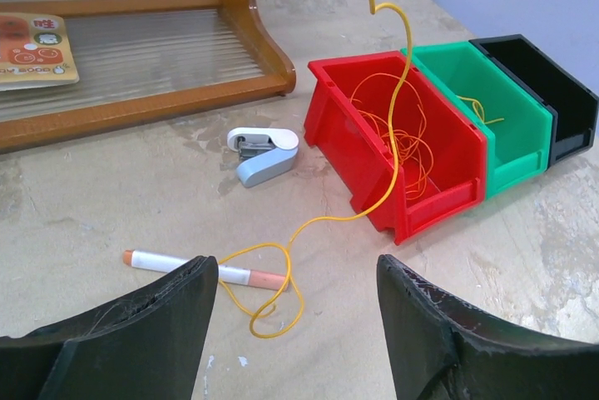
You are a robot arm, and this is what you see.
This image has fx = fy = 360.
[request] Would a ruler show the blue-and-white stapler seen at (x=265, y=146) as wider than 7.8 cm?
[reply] no
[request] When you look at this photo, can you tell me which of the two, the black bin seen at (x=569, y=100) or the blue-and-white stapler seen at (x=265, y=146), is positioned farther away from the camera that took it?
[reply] black bin
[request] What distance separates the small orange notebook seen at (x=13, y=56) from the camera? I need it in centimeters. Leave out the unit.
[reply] 31.1
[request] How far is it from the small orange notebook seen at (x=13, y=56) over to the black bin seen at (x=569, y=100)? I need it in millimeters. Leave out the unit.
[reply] 625
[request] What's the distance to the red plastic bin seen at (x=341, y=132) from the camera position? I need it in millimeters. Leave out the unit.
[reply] 333
